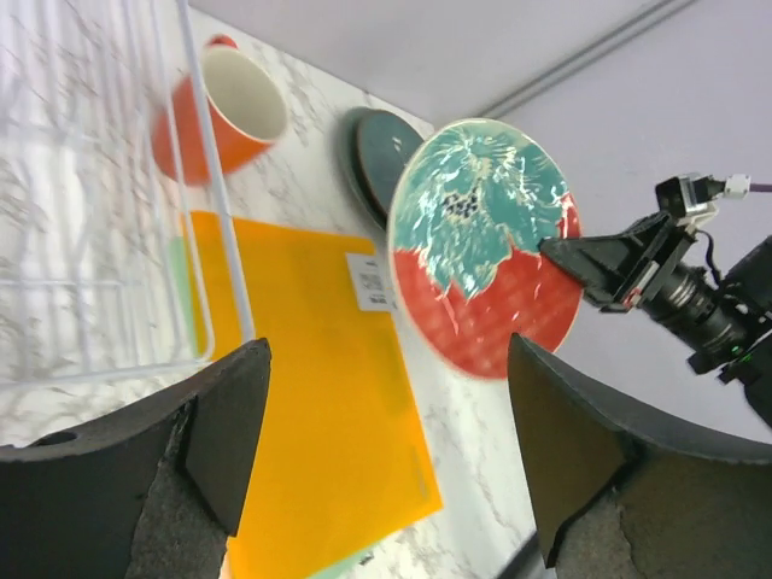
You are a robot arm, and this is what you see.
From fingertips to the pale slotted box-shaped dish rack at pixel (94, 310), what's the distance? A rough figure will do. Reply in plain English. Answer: Estimated at 11 inches.
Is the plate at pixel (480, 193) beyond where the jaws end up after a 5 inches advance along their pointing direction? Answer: Yes
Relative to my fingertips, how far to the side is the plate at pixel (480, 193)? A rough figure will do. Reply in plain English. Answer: Looks like 3 inches right.
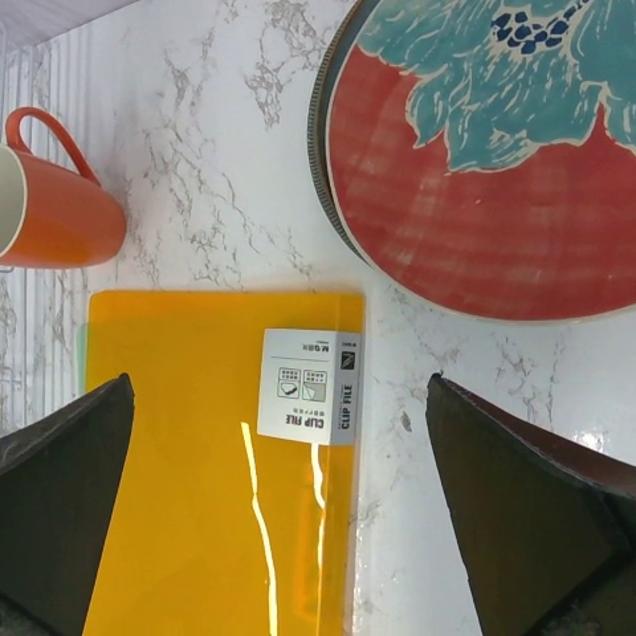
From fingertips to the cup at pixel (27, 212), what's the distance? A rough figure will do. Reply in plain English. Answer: Estimated at 10 inches.
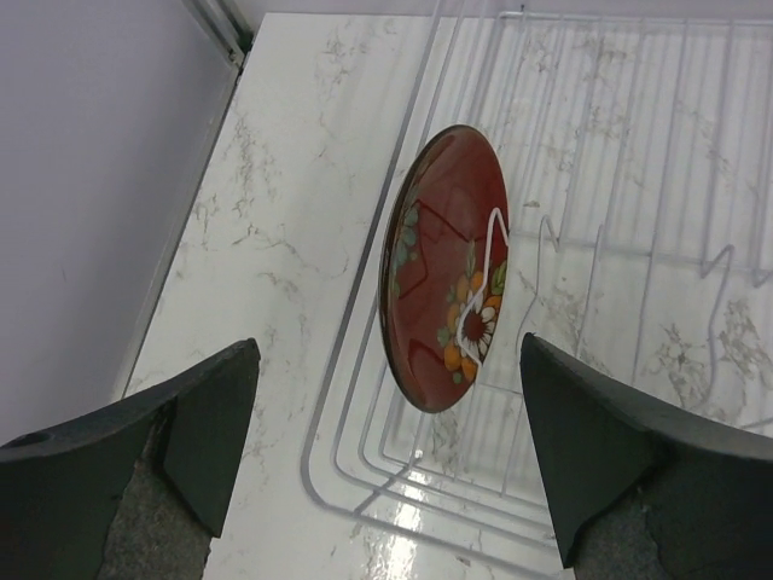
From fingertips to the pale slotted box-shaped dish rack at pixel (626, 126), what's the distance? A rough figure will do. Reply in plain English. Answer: Estimated at 12 inches.
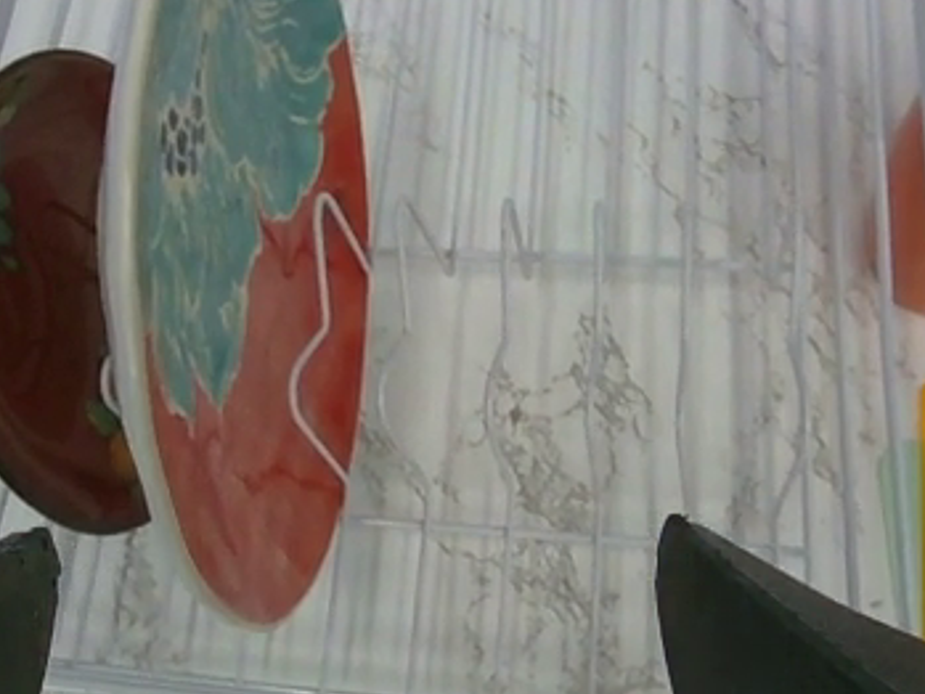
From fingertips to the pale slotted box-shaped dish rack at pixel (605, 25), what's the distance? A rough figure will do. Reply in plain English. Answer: Estimated at 15 inches.
